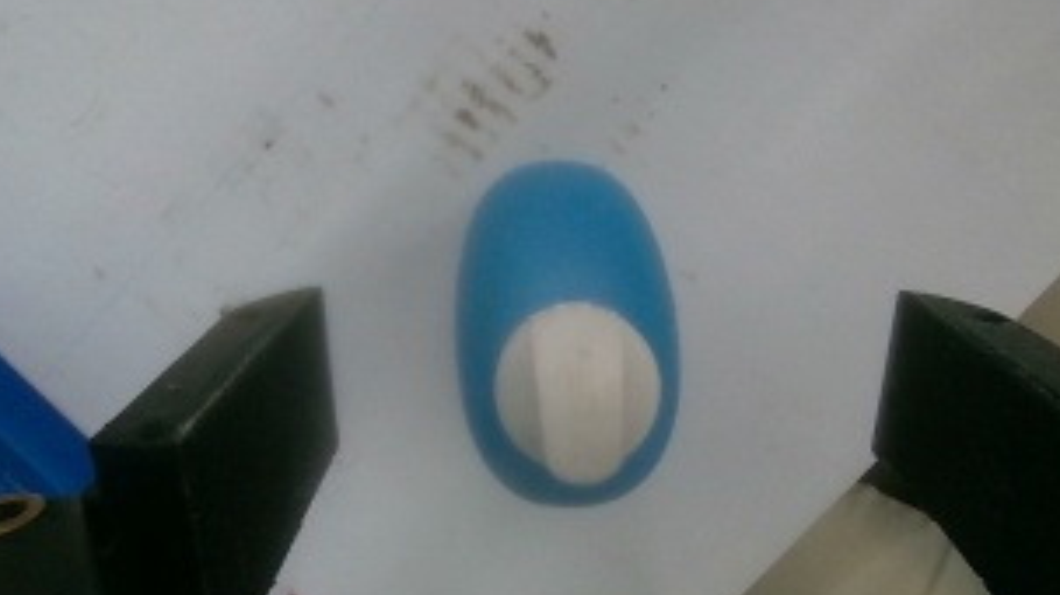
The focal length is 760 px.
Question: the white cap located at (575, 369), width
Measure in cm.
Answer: Maybe 3.1 centimetres.

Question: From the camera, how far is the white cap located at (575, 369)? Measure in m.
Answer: Approximately 0.140 metres.

